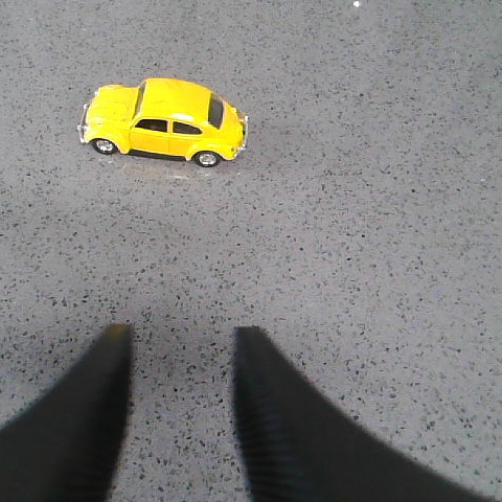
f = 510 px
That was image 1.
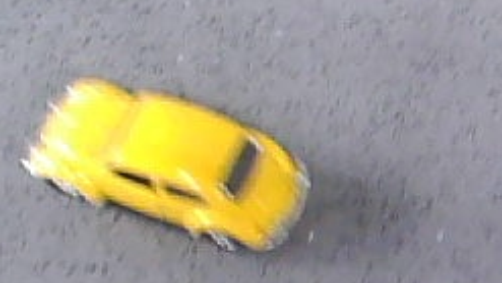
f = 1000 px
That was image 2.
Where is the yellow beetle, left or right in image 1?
Left

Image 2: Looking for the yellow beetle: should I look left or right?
Left

